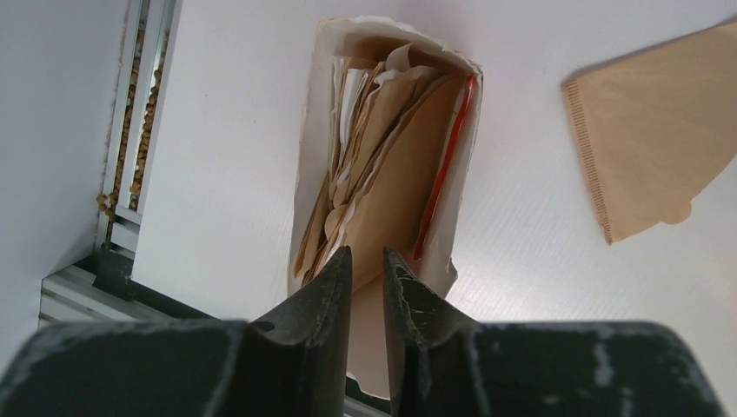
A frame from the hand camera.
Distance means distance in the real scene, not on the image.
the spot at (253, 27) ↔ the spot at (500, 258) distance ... 0.231 m
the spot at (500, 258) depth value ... 0.267 m
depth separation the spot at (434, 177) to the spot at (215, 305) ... 0.107 m
